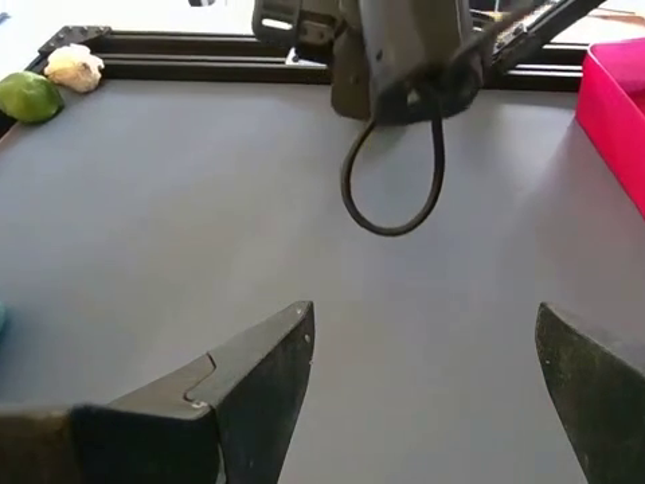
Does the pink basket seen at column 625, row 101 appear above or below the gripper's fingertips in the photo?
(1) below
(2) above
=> 2
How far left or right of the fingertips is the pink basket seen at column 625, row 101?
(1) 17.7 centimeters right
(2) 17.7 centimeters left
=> 1
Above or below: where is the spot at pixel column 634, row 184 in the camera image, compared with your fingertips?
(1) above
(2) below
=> 1
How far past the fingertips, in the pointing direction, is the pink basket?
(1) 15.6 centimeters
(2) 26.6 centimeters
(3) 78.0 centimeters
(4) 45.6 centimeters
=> 2
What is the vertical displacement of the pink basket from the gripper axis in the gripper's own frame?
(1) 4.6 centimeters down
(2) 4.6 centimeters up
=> 2
